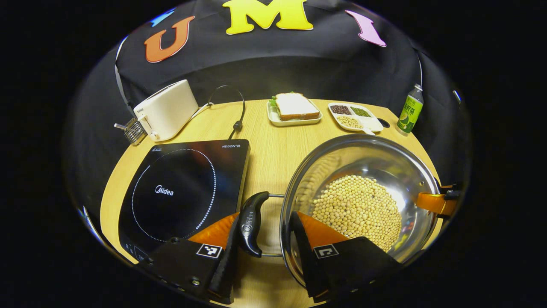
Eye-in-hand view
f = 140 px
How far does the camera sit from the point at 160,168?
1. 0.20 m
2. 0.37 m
1
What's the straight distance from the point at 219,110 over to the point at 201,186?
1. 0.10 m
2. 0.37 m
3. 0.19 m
2
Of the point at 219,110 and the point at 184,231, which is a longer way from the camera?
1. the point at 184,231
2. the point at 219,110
2
